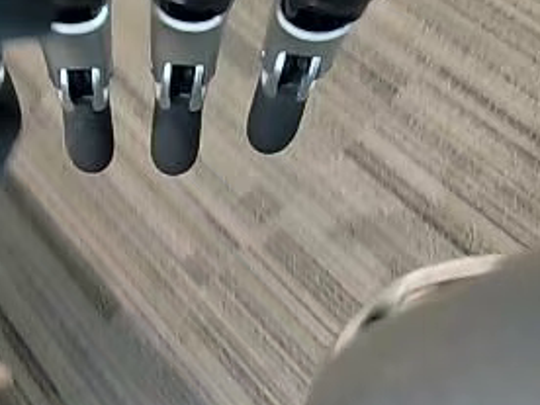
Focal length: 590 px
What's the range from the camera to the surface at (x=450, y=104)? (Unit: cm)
62.9 cm

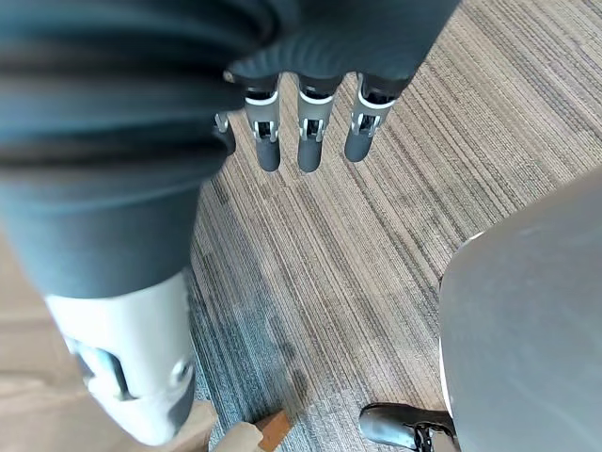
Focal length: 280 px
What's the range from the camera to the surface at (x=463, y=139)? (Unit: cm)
53.7 cm

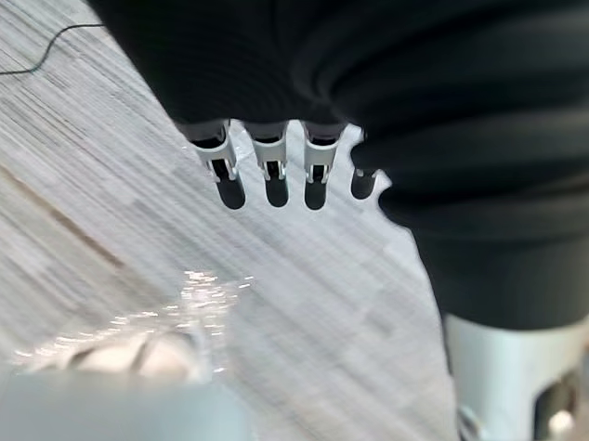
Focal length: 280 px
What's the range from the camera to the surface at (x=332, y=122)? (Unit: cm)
10.4 cm

